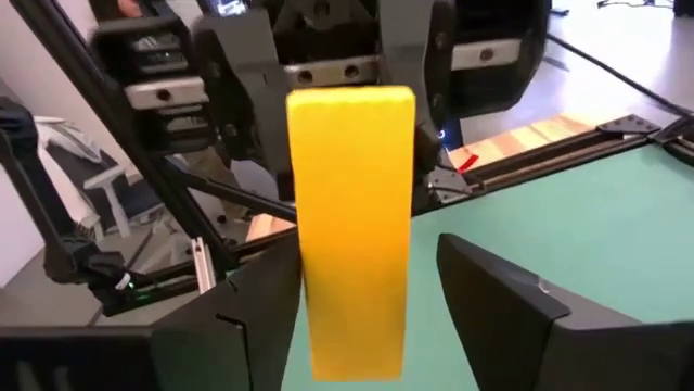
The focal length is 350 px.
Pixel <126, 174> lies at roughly 2217 mm from the camera.
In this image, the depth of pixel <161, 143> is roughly 166 mm.
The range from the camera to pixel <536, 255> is 457 mm.
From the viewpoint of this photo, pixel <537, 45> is 150 mm away.
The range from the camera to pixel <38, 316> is 2377 mm.
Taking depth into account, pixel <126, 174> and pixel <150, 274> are 1803 mm apart.
